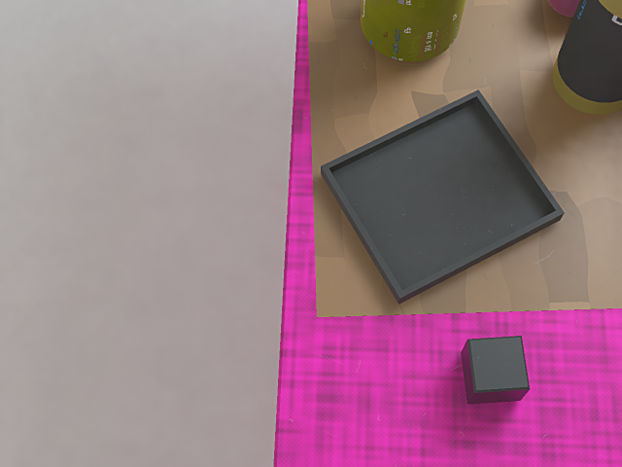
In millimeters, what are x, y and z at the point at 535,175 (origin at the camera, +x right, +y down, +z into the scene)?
(137, -35, 581)

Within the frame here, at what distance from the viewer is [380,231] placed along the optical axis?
57.8cm

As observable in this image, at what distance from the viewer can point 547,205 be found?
1.904 feet

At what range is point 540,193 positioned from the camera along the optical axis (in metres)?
0.581

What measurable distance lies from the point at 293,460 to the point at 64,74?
3.451ft

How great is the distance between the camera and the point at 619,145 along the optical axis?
601 mm

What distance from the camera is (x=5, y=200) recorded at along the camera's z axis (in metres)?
1.366

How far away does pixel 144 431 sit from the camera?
1236 millimetres

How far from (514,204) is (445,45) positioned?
0.115 meters

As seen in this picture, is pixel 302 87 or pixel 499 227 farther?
pixel 302 87

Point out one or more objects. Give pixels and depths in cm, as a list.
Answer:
- cube (495, 370): 51.6 cm

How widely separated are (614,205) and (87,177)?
0.944m

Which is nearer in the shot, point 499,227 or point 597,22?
point 597,22

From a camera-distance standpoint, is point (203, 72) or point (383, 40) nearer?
point (383, 40)

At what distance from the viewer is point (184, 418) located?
4.074 feet

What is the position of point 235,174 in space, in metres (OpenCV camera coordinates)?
(-0.109, -0.085, 1.376)

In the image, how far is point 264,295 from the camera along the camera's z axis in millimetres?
1305

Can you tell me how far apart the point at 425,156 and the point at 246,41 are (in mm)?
917
